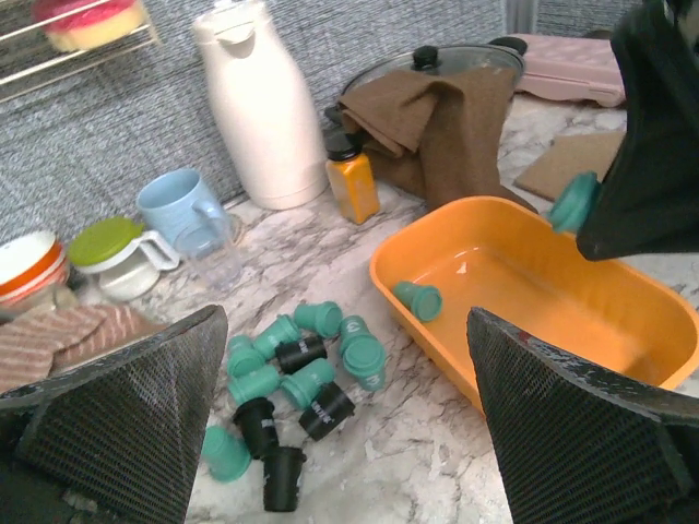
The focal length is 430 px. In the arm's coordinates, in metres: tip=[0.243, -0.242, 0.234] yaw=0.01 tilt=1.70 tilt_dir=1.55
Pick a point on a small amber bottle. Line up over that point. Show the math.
Small amber bottle: pixel (347, 166)
Where the gripper would land: (404, 518)
Offset right in the picture ≈ -0.023 m
Offset up in the picture ≈ 0.344 m
Picture right, in the arm's axes = (cos(yaw), sin(yaw)) = (cos(0.01), sin(0.01)) = (1.000, 0.010)
Picture up, in the arm's axes = (-sin(yaw), cos(yaw)) = (-0.010, 1.000)
Move = offset right * picture right + offset up * picture up = -0.023 * (1.000, 0.010) + 0.344 * (-0.010, 1.000) = (-0.026, 0.344) m
New position = tip + move = (0.243, -0.242) + (-0.026, 0.344) = (0.217, 0.102) m
Length of the move = sqrt((-0.026)^2 + 0.344^2) = 0.345 m
Lined up before the move (within 0.02 m)? 0.345 >= 0.02, so no
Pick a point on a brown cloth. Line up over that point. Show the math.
Brown cloth: pixel (433, 128)
Where the gripper would land: (404, 518)
Offset right in the picture ≈ 0.080 m
Offset up in the picture ≈ 0.357 m
Picture right, in the arm's axes = (cos(yaw), sin(yaw)) = (cos(0.01), sin(0.01)) = (1.000, 0.010)
Picture up, in the arm's axes = (-sin(yaw), cos(yaw)) = (-0.010, 1.000)
Move = offset right * picture right + offset up * picture up = 0.080 * (1.000, 0.010) + 0.357 * (-0.010, 1.000) = (0.076, 0.358) m
New position = tip + move = (0.243, -0.242) + (0.076, 0.358) = (0.319, 0.116) m
Length of the move = sqrt(0.076^2 + 0.358^2) = 0.366 m
Lined up before the move (within 0.02 m)? 0.366 >= 0.02, so no
